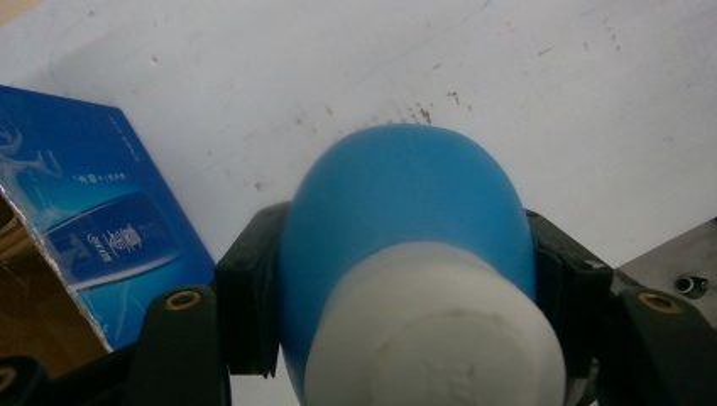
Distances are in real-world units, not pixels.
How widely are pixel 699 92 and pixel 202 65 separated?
0.491 metres

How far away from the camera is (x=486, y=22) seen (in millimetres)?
351

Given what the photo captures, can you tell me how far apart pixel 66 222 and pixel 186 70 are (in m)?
0.189

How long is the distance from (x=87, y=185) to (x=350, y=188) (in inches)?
10.27

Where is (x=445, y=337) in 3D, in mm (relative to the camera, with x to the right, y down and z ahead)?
(13, 20, 55)

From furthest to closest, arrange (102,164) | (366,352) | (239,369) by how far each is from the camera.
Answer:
1. (102,164)
2. (239,369)
3. (366,352)

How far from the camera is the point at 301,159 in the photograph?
14.43 inches

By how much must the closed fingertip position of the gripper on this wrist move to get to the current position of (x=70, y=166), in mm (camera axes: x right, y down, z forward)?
(-210, -33, 140)

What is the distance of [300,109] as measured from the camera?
1.179 ft

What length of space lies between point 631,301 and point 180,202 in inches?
14.98

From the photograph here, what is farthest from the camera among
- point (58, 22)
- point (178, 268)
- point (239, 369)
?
point (58, 22)

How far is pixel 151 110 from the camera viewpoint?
0.357m

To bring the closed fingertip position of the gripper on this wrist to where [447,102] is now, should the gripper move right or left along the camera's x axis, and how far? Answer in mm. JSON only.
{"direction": "right", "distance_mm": 77}

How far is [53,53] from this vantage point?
349mm

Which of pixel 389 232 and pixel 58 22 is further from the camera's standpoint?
pixel 58 22

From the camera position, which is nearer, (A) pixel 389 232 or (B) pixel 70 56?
(A) pixel 389 232

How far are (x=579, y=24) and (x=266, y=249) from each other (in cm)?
40.0

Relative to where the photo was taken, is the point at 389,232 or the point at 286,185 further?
the point at 286,185

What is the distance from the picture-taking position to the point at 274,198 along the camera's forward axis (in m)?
0.371

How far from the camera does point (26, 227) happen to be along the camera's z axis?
20.2cm

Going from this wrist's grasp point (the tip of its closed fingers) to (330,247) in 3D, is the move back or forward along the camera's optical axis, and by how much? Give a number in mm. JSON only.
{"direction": "back", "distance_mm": 35}

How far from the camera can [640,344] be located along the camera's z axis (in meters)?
0.062

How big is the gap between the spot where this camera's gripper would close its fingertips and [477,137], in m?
0.285

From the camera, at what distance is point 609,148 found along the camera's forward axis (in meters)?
0.370

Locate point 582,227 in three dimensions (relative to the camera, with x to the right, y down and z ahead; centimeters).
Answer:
(23.4, 2.5, 38.2)

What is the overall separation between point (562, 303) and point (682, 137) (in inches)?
16.41

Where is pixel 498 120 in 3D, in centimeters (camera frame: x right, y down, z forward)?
(13.8, -8.2, 36.4)
